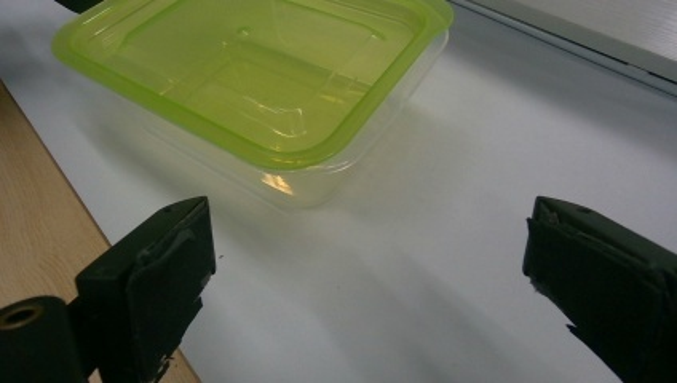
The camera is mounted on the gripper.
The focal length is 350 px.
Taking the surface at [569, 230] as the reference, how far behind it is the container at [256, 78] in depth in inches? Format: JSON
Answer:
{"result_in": 5.0}
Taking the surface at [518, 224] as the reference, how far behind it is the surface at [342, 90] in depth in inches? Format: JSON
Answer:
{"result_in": 1.9}
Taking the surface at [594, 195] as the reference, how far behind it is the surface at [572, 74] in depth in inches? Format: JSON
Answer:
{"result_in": 1.6}
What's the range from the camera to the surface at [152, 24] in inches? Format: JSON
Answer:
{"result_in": 7.1}
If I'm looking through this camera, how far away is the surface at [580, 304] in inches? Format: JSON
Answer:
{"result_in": 2.9}
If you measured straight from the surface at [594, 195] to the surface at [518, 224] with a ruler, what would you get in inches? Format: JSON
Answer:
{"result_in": 1.5}
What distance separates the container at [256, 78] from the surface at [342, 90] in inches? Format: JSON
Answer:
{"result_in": 2.0}
